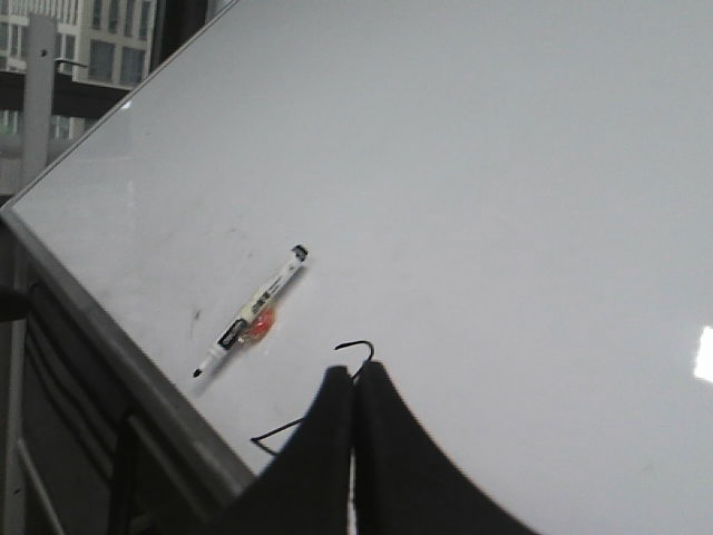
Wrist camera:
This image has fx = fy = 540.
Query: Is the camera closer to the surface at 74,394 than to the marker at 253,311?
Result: no
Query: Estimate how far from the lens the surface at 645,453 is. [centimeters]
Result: The surface at 645,453 sits about 29.2 cm away.
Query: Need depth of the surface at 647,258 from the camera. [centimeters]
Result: 35.5 cm or so.
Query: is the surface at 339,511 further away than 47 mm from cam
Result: yes
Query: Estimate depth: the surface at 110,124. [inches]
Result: The surface at 110,124 sits about 34.3 in away.
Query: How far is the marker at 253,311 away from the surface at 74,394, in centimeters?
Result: Looks like 43.8 cm.
